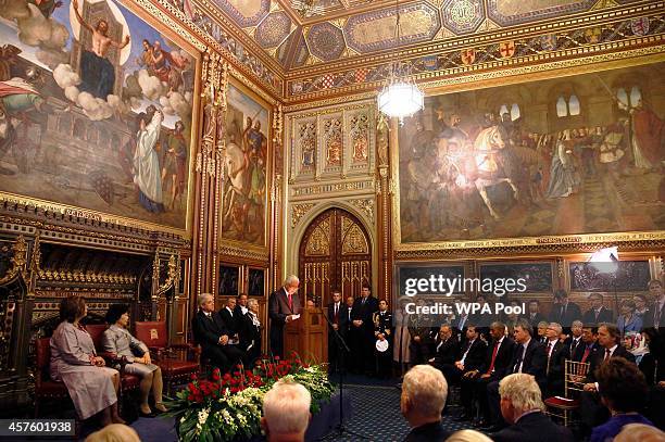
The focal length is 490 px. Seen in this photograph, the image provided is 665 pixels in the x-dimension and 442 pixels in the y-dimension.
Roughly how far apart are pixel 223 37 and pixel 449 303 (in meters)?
8.09

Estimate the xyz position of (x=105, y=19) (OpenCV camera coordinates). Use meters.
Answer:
(-3.84, -3.43, 8.36)

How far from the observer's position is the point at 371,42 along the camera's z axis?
1291 centimetres

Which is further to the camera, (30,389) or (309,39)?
(309,39)

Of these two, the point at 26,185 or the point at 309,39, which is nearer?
the point at 26,185

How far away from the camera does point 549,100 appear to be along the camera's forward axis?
1137cm

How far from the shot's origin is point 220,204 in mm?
10883

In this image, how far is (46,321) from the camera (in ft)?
22.3

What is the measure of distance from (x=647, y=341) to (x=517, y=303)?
454 cm

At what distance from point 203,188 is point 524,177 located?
23.5ft

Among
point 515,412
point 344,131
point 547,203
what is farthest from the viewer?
point 344,131

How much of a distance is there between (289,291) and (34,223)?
450 centimetres

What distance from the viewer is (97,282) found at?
7633mm

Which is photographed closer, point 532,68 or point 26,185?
point 26,185

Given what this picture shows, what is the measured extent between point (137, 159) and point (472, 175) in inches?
292

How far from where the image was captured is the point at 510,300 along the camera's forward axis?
1096 cm

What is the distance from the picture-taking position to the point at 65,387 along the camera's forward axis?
18.6 feet

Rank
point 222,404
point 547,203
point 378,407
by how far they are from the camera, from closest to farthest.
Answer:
point 222,404 < point 378,407 < point 547,203

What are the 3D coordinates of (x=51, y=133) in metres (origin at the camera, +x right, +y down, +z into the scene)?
(-4.11, -1.29, 7.22)

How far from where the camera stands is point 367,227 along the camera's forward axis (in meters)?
12.7

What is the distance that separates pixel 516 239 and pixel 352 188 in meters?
4.23

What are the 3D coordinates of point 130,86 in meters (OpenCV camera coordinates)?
(-3.59, -2.40, 8.78)

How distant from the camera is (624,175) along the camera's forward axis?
414 inches
